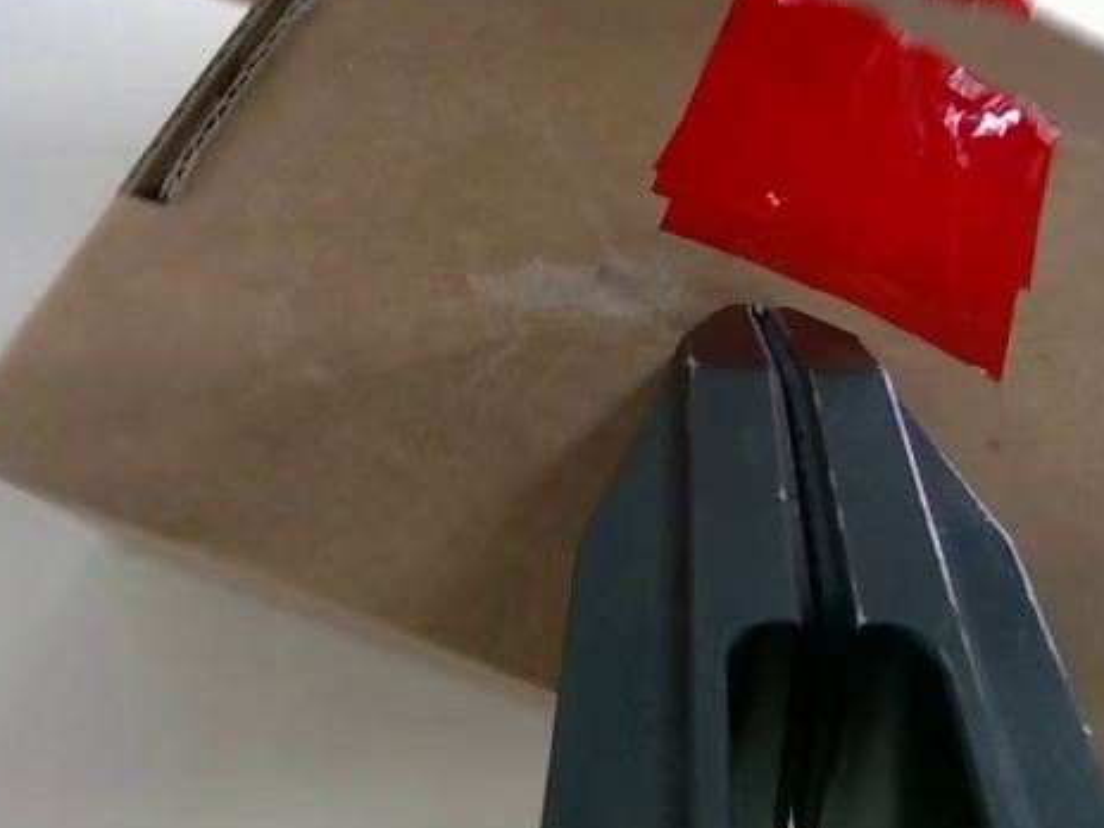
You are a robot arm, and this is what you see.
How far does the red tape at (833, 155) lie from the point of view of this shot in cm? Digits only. 11.5
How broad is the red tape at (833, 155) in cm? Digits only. 4.6
